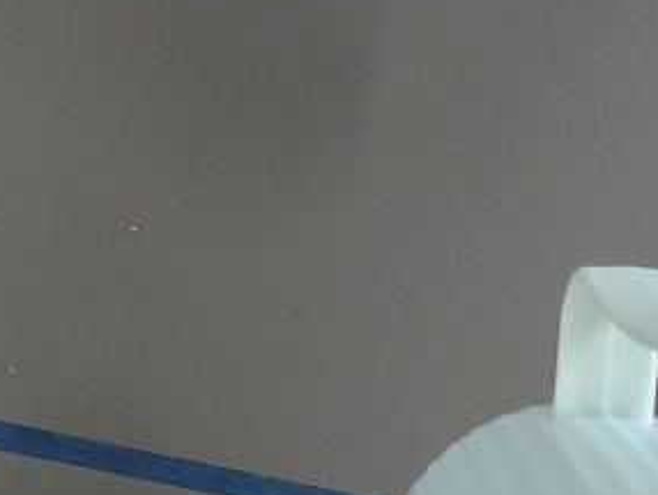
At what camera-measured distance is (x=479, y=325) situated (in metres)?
0.37

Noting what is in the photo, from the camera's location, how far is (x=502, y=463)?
198 millimetres

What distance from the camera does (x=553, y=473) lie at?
0.619 feet

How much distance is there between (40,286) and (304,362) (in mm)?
92

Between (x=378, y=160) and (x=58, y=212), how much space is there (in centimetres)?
10.8

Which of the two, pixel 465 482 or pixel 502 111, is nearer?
pixel 465 482

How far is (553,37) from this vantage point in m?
0.36

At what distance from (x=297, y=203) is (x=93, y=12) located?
9.1 cm

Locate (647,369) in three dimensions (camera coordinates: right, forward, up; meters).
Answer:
(0.063, 0.212, -0.024)

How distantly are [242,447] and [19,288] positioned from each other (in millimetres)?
92

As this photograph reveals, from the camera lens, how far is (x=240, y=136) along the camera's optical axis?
357 millimetres

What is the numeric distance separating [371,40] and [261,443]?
14.2 cm

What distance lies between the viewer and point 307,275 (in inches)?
14.29

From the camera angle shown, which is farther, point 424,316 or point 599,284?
point 424,316

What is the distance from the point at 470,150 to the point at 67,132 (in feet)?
0.44

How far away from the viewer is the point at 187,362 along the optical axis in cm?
36.2

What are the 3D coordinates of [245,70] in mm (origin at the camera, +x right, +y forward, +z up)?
(-28, 355, 59)

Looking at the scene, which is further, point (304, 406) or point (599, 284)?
point (304, 406)

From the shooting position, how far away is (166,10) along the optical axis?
1.151 ft

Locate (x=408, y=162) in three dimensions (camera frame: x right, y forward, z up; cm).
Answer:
(2.7, 36.3, 2.9)

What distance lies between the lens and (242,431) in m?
0.37
